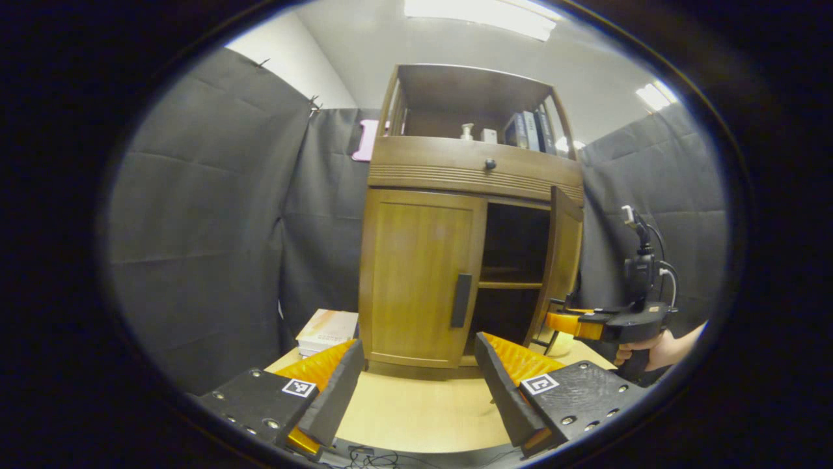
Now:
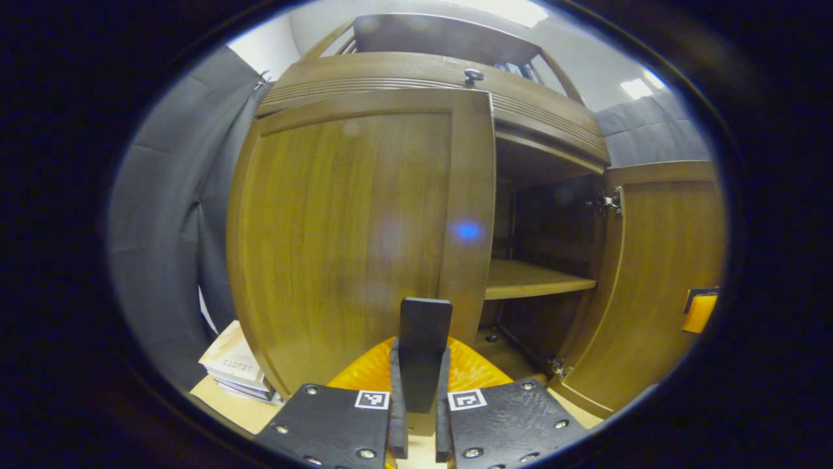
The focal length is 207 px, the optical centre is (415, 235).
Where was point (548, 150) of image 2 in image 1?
[531, 206]
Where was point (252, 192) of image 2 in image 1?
[374, 234]
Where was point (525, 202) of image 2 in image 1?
[534, 226]
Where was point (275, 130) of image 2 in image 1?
[383, 201]
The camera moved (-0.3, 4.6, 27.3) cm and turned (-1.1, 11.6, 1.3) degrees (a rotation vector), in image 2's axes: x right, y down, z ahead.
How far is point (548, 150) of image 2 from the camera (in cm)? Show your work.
In image 1: (531, 206)
Lens distortion: too large to triangulate
Depth ≈ 23.8 cm
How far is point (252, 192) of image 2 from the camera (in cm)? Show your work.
In image 1: (374, 234)
Lens distortion: too large to triangulate
Depth ≈ 17.8 cm
